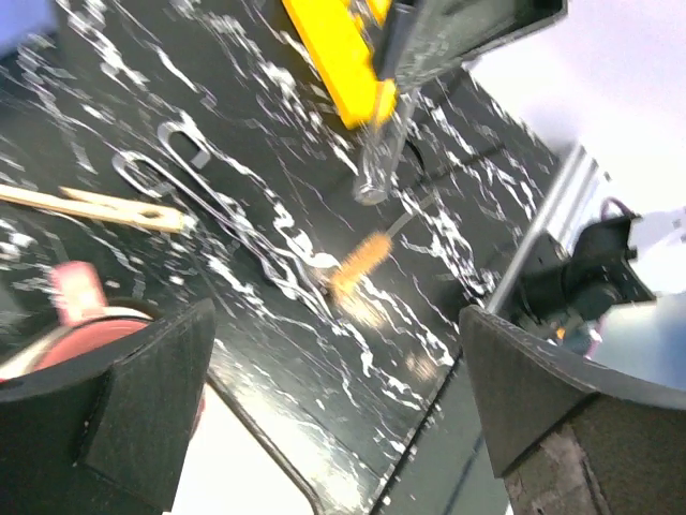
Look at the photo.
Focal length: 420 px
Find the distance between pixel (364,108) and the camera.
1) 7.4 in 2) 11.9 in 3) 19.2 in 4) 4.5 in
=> 3) 19.2 in
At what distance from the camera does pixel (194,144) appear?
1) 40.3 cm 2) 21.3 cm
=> 1) 40.3 cm
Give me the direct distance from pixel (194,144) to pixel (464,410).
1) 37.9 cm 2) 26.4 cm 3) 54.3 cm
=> 1) 37.9 cm
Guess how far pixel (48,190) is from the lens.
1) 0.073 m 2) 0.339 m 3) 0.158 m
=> 2) 0.339 m
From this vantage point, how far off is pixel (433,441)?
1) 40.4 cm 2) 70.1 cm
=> 1) 40.4 cm
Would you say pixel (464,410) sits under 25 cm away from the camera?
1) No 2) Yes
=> 1) No
